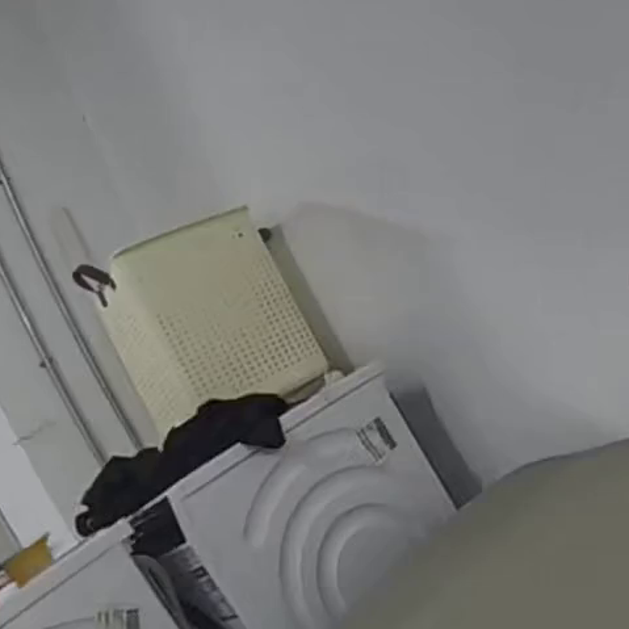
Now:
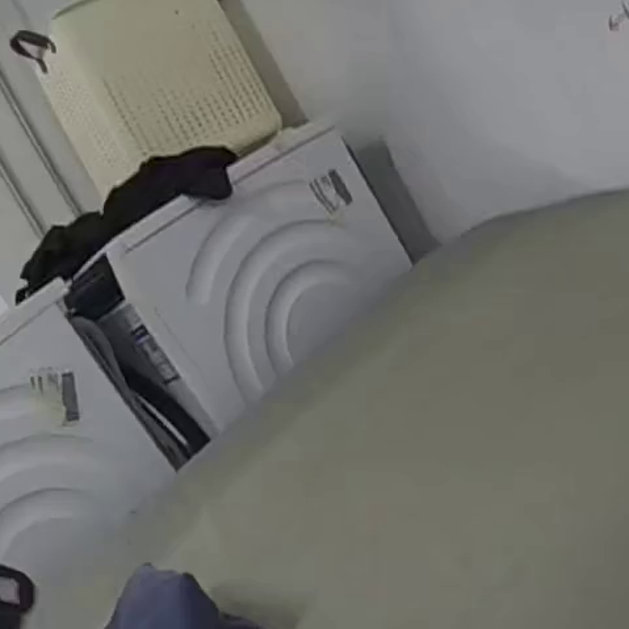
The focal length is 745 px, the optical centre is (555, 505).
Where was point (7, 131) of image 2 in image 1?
[67, 355]
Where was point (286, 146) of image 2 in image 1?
[334, 394]
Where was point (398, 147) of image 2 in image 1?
[439, 395]
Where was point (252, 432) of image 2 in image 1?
out of view
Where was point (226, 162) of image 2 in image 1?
[278, 410]
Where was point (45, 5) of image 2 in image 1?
[105, 242]
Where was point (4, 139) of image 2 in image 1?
[64, 361]
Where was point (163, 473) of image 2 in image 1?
out of view
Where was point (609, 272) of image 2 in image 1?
out of view
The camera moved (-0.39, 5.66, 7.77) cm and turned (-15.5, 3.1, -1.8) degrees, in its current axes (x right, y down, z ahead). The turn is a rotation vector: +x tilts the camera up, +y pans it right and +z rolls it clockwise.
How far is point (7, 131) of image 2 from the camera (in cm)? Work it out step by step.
Same point in image 1: (67, 355)
Lens distortion: too large to triangulate
Depth ≈ 145.5 cm
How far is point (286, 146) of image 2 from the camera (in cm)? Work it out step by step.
Same point in image 1: (334, 394)
Lens distortion: too large to triangulate
Depth ≈ 122.3 cm
